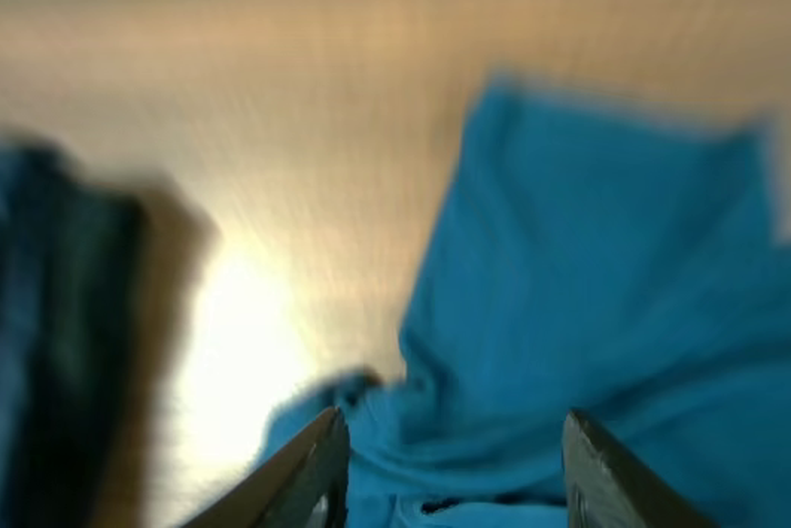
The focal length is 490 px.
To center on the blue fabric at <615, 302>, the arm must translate right.
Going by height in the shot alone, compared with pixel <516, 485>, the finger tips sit higher.
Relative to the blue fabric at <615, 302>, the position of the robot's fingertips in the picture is lower.
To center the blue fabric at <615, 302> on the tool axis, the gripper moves 8cm right and 6cm down.
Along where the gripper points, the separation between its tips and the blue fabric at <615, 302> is 14cm.
